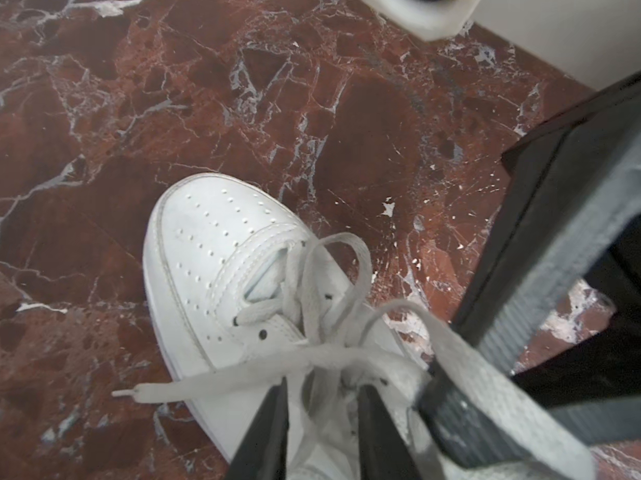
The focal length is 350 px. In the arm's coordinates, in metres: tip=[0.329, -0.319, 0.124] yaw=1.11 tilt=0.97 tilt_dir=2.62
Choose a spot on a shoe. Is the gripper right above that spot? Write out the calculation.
Shoe: pixel (260, 312)
Spot straight below the gripper: (312, 409)
Error right in the image ≈ -0.021 m
Error up in the image ≈ 0.033 m
Image right, in the arm's axes = (cos(yaw), sin(yaw)) = (cos(1.11), sin(1.11)) = (0.445, 0.896)
Image up, in the arm's axes = (-sin(yaw), cos(yaw)) = (-0.896, 0.445)
Move = error right × image right + error up × image up = -0.021 × (0.445, 0.896) + 0.033 × (-0.896, 0.445) = (-0.039, -0.004) m
New position = tip + move = (0.329, -0.319) + (-0.039, -0.004) = (0.290, -0.323) m
Length of the move = √((-0.039)² + (-0.004)²) = 0.039 m
Lined up (within 0.02 m)? 0.039 ≥ 0.02, so no
